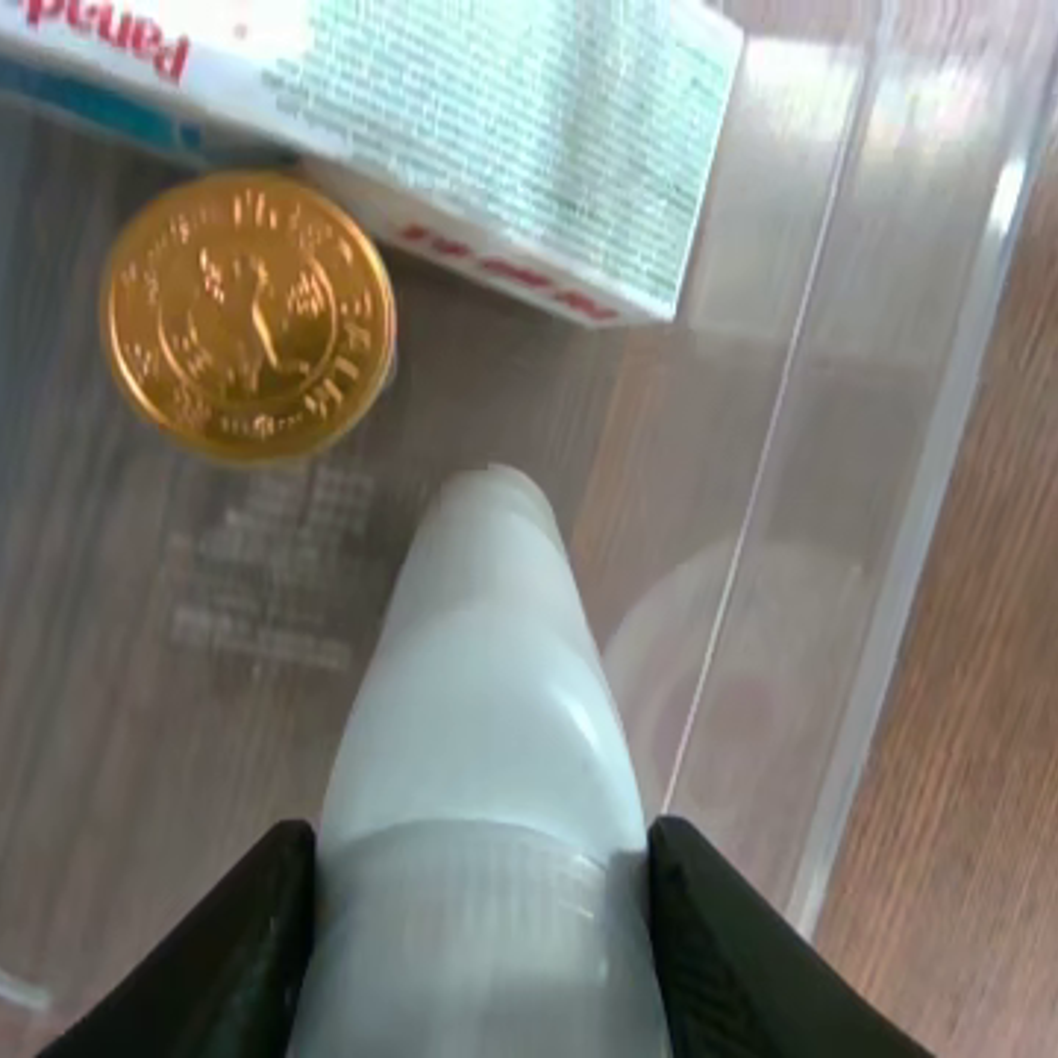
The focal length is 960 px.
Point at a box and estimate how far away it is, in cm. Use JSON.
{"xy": [433, 104], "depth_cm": 13.0}
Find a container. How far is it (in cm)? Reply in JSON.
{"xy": [886, 442], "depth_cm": 20.3}
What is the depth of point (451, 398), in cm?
19.0
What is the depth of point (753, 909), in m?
0.073
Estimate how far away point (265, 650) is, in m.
0.192
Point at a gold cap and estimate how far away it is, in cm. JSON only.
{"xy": [248, 315], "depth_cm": 12.7}
